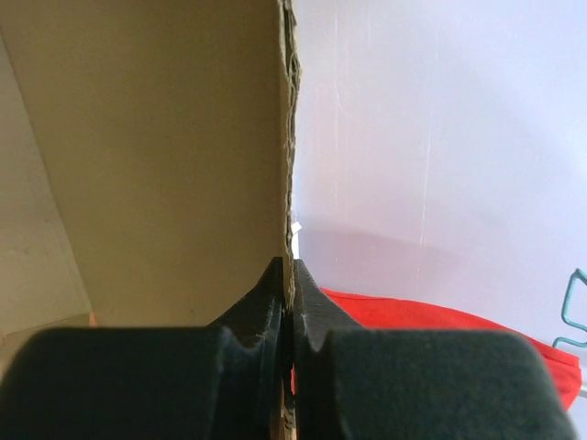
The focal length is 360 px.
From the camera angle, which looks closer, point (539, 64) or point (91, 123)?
point (91, 123)

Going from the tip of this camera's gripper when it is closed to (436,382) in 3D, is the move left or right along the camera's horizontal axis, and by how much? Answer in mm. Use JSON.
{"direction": "right", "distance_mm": 19}

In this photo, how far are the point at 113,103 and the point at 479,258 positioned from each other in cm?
56.5

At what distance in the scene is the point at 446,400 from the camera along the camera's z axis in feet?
0.097

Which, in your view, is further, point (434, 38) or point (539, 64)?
point (434, 38)

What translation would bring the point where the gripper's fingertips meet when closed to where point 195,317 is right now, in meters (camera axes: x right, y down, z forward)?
(-0.050, 0.040, 0.063)

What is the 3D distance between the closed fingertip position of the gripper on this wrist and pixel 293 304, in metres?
0.054

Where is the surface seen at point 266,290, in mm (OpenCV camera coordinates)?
(-7, 21, 105)

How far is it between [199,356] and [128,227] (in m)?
0.189

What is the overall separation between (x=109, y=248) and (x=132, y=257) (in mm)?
16

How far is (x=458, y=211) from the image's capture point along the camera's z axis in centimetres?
55.7

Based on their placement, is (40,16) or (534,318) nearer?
(40,16)

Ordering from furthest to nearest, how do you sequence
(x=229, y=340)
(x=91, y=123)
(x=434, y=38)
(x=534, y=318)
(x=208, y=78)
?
(x=534, y=318), (x=434, y=38), (x=91, y=123), (x=208, y=78), (x=229, y=340)

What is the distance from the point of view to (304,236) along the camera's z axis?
0.694 meters

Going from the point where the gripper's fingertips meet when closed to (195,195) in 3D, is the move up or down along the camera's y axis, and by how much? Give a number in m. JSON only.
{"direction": "up", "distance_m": 0.031}

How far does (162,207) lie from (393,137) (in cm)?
45.9

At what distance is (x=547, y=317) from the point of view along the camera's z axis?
0.550m

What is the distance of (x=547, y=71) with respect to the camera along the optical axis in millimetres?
455

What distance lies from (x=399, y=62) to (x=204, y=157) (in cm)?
45.7

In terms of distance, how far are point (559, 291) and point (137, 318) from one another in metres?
0.588

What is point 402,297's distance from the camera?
646 millimetres

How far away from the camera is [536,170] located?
49.5cm

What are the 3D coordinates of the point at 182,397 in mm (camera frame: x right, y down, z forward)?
(-9, 15, 30)

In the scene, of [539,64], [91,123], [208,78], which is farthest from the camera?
[539,64]

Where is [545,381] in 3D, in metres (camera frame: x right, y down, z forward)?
(0.022, 0.014, 0.031)

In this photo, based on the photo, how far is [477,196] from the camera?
1.768ft

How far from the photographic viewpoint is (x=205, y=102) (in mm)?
161
